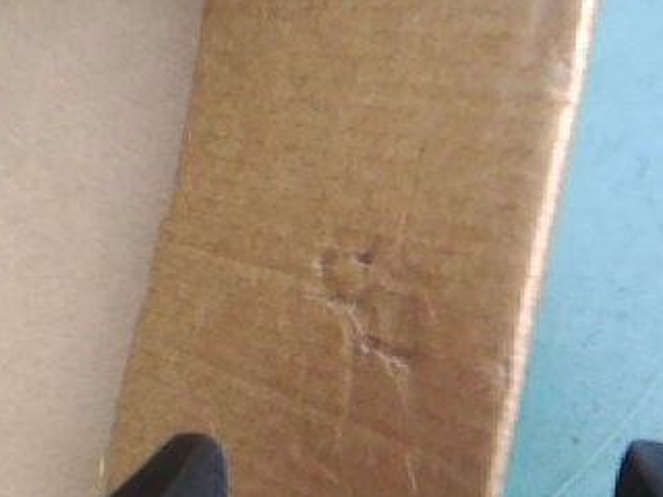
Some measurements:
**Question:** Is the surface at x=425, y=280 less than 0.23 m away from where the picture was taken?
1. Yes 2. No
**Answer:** 1. Yes

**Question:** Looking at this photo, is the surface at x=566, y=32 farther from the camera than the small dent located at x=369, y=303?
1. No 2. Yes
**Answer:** 1. No

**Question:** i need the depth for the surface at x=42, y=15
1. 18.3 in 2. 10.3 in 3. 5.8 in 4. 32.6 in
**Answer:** 2. 10.3 in

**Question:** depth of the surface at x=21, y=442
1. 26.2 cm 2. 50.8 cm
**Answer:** 1. 26.2 cm

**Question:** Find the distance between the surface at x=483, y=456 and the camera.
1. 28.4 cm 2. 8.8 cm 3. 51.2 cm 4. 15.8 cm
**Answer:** 4. 15.8 cm

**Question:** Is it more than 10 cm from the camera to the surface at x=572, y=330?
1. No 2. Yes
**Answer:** 2. Yes

